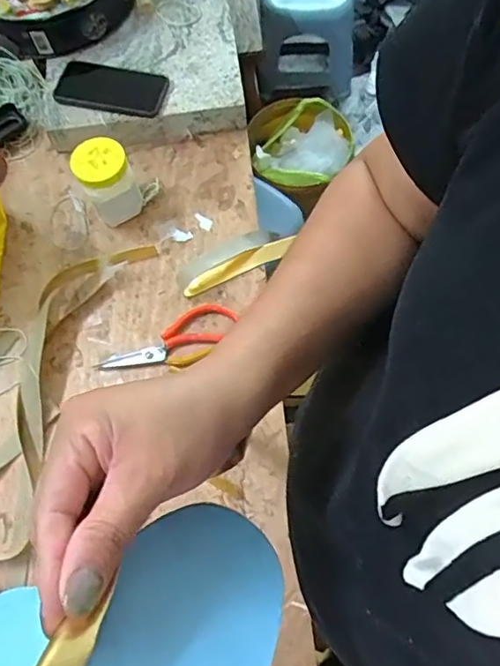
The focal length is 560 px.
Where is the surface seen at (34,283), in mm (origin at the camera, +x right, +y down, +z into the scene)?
(-303, -70, 774)

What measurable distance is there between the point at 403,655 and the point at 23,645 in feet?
1.488

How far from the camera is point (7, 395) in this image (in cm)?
71.4

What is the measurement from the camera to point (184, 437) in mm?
254

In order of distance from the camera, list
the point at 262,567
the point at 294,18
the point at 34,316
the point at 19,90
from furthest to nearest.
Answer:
the point at 294,18 > the point at 19,90 > the point at 34,316 > the point at 262,567

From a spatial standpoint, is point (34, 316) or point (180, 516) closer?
point (180, 516)

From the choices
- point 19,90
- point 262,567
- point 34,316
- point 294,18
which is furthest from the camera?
point 294,18

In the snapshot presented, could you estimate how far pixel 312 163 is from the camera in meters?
1.329

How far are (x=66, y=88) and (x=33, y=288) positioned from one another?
1.014ft

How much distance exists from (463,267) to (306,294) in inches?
4.99

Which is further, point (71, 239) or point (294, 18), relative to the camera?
point (294, 18)

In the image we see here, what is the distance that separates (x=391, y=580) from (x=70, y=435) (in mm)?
162

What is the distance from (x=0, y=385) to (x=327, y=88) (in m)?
1.383

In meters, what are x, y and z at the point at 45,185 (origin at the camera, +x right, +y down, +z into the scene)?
(-0.312, -0.225, 0.830)

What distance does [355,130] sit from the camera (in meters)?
1.640

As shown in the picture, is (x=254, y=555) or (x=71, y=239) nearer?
(x=254, y=555)

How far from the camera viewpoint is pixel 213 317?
29.11 inches

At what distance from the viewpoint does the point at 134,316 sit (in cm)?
74.9

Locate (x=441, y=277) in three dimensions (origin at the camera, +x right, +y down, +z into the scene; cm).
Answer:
(7.5, -2.2, 21.7)

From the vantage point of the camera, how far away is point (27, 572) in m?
0.639

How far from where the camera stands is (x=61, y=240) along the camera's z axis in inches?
30.90

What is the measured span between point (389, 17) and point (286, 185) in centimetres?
86.7

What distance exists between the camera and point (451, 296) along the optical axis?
8.54 inches
